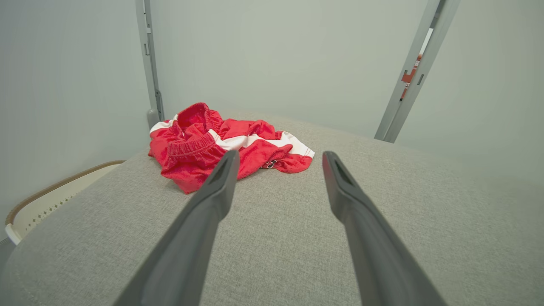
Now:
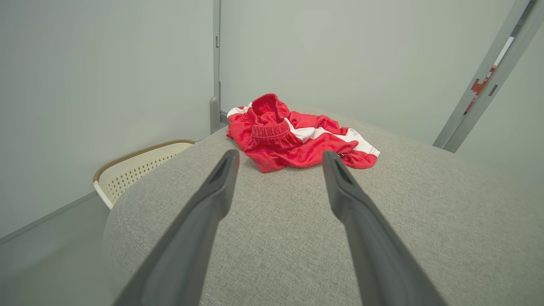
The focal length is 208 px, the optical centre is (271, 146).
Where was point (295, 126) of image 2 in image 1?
[222, 137]
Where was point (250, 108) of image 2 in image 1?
[175, 121]
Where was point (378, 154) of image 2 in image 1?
[313, 154]
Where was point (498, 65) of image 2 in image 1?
[423, 54]
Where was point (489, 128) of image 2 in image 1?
[421, 113]
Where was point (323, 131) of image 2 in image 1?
[256, 137]
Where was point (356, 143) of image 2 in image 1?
[290, 146]
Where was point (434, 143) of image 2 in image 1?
[375, 136]
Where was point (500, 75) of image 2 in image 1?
[425, 64]
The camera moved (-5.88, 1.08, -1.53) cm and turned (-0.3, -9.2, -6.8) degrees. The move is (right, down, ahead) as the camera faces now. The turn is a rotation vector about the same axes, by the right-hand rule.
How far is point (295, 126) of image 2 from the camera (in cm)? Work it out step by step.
In image 1: (222, 137)
Lens distortion: small
With the camera's turn undone = (222, 137) rotated by (0.3, 9.2, 6.8) degrees = (258, 132)
Shift in x = 258 - 295 = -37 px
Pixels from centre = 258 - 271 = -13 px
Depth = (focal length * move right - pixels from centre * move ahead) / shift = (208 * (-5.88) - (-13) * (-1.53)) / (-37) = (-1223.04 - 19.89) / (-37) = -1242.93 / (-37) = 33.6 cm
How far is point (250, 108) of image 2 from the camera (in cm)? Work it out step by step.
In image 1: (175, 121)
Lens distortion: small
With the camera's turn undone = (175, 121) rotated by (0.3, 9.2, 6.8) degrees = (216, 113)
Shift in x = 216 - 250 = -34 px
Pixels from centre = 216 - 271 = -55 px
Depth = (focal length * move right - pixels from centre * move ahead) / shift = (208 * (-5.88) - (-55) * (-1.53)) / (-34) = (-1223.04 - 84.15) / (-34) = -1307.19 / (-34) = 38.4 cm
